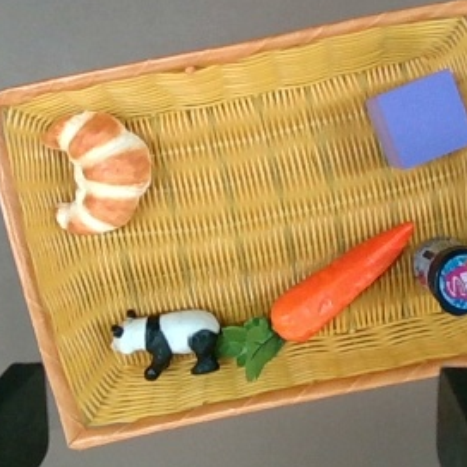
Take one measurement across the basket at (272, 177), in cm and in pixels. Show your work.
Real size ≈ 27.9 cm
Edges: (235, 45), (307, 398)
Size in pixels = √((307 - 235)² + (398 - 45)²) = 360 px
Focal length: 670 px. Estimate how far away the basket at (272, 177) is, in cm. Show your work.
Distance = focal length · real size / size in pixels = 670 · 27.9 / 360 = 51.9 cm
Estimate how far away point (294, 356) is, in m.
0.566
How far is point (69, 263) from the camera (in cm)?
55.6
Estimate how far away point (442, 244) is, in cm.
53.8
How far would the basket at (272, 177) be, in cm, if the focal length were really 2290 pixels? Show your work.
Distance = focal length · real size / size in pixels = 2290 · 27.9 / 360 = 177.5 cm
